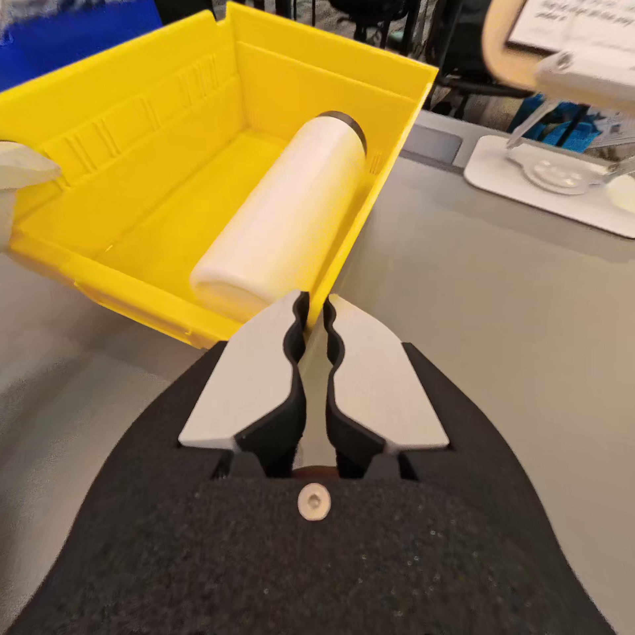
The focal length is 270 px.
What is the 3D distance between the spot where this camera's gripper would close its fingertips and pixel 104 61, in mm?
219

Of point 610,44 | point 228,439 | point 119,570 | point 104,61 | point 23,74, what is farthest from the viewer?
point 23,74

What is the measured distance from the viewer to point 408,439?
0.210 feet

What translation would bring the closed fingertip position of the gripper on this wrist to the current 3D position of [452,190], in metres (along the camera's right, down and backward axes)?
(0.180, -0.158, -0.210)

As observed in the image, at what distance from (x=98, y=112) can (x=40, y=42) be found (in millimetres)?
326

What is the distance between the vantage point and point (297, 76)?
270mm

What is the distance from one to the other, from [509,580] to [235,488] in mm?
47

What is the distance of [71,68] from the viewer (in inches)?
6.59

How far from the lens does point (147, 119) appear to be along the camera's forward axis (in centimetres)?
21.8

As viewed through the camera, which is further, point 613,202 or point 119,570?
point 613,202

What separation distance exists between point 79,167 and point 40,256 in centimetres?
7.6

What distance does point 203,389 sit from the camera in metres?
0.075

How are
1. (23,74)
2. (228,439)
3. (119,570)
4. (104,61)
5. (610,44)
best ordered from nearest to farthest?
(119,570) < (228,439) < (104,61) < (610,44) < (23,74)

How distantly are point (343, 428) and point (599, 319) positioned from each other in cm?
31.9

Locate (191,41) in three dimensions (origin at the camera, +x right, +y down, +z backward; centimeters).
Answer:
(-10.8, -23.8, -23.0)

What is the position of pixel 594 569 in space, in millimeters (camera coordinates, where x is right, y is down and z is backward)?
(160, 145, -154)

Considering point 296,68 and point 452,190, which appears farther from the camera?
point 452,190

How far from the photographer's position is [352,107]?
27.2 cm

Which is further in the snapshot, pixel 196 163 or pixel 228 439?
pixel 196 163

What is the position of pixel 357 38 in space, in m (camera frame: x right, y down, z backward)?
(0.333, -2.307, -2.206)

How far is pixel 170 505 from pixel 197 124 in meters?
0.323

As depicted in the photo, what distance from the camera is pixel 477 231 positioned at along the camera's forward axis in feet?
1.018

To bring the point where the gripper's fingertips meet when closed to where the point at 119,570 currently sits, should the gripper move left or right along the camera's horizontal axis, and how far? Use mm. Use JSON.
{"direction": "left", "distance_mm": 30}

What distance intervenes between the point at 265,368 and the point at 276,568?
48 millimetres

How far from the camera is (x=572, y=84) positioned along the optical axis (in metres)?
0.239

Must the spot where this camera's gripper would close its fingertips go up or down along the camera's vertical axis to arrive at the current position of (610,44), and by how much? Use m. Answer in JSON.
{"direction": "up", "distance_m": 0.221}

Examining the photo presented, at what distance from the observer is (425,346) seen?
22.6cm
